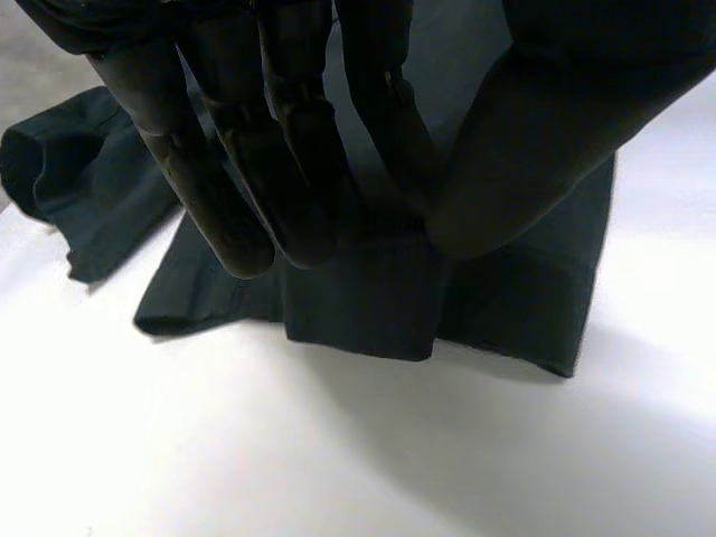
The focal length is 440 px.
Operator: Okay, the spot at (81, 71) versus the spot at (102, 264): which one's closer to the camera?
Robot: spot at (102, 264)
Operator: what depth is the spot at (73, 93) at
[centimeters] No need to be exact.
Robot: 62
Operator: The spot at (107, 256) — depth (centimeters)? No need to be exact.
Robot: 37
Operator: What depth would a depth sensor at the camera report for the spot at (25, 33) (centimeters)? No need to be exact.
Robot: 57
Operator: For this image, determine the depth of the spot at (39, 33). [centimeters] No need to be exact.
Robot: 58
